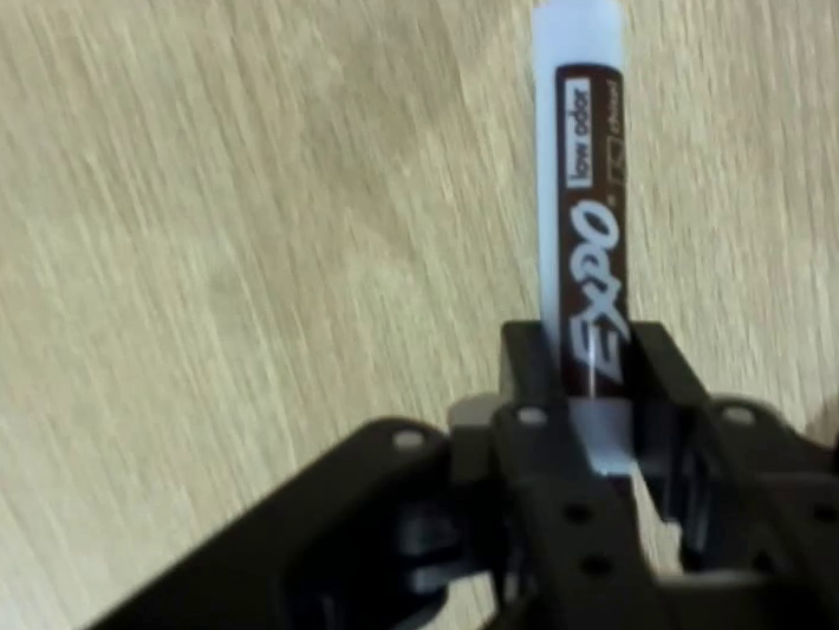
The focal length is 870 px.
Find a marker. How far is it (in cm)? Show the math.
Pixel: (577, 20)
Edges: (538, 235), (625, 233)
Apparent size = √((625 − 538)² + (235 − 233)²) = 87 px
True size ≈ 1.6 cm
Distance from the camera = focal length × true size ÷ apparent size = 870 × 1.6 ÷ 87 = 16.0 cm
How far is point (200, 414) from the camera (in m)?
0.238
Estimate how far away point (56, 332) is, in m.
0.232
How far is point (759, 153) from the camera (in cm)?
20.6
